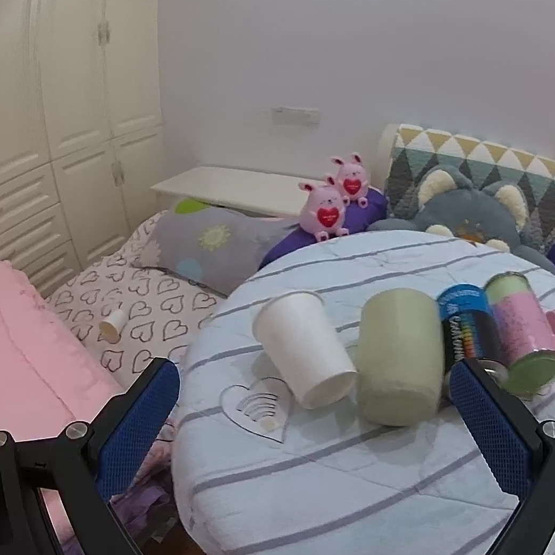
A person stands in front of the camera, facing it. Which of their hands, right or left, is nearer to the pale green cup at (400, 358)? -> left
In the picture, if the white paper cup at (303, 348) slid a little to the right, would the sideways gap between the white paper cup at (303, 348) and the pale green cup at (400, 358) widen? -> no
